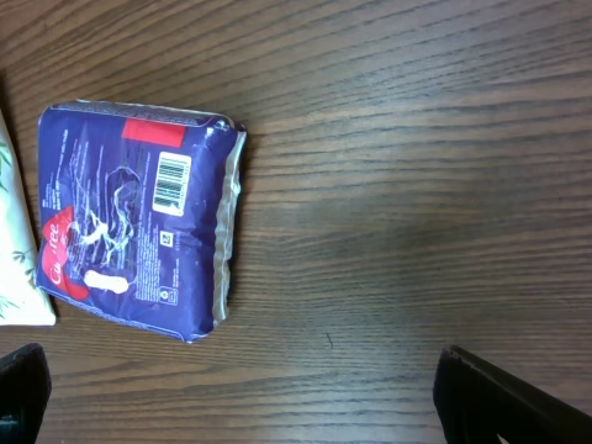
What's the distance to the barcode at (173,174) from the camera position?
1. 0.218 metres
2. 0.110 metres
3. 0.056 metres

1. 0.218 metres

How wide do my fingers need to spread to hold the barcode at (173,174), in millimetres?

18 millimetres

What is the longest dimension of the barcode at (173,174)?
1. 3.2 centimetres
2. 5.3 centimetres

1. 3.2 centimetres

